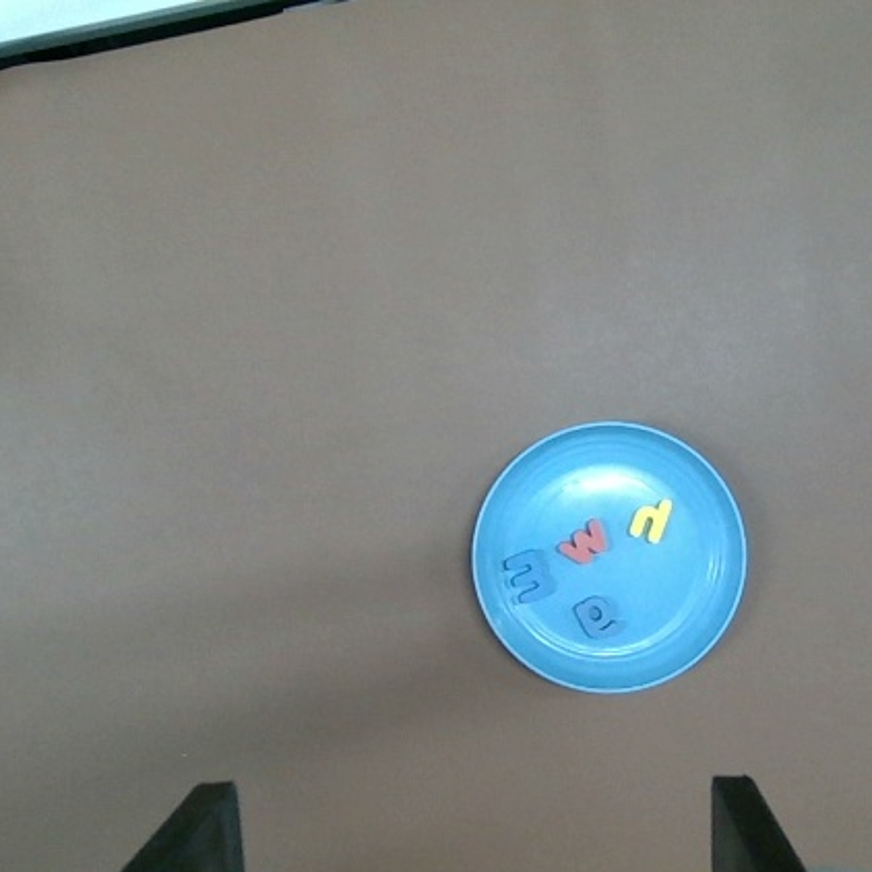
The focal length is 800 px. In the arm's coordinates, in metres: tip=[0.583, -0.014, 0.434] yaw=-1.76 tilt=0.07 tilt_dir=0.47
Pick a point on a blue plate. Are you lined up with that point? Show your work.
Blue plate: pixel (612, 538)
Where the gripper would land: (536, 543)
Error right in the picture ≈ 0.056 m
Error up in the picture ≈ 0.004 m
Picture right, in the arm's axes = (cos(yaw), sin(yaw)) = (cos(-1.76), sin(-1.76)) = (-0.188, -0.982)
Picture up, in the arm's axes = (-sin(yaw), cos(yaw)) = (0.982, -0.188)
Move = error right * picture right + error up * picture up = 0.056 * (-0.188, -0.982) + 0.004 * (0.982, -0.188) = (-0.007, -0.056) m
Goal = tip + move = (0.583, -0.014) + (-0.007, -0.056) = (0.576, -0.070) m
Length of the move = sqrt((-0.007)^2 + (-0.056)^2) = 0.056 m
Lined up (within 0.02 m)? 0.056 >= 0.02, so no
